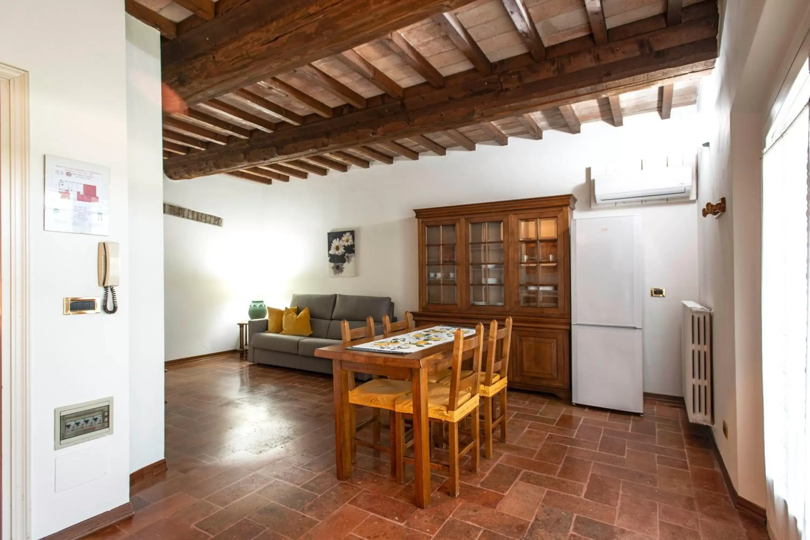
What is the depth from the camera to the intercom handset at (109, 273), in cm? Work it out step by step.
Opposite edges: (108, 241), (108, 314)
Physical size across the line of sight ≈ 37.9 cm
Apparent size = 314 - 241 = 73 px
Focal length ≈ 400 px
Distance from the camera = focal length × physical size / apparent size = 400 × 37.9 / 73 = 207.7 cm
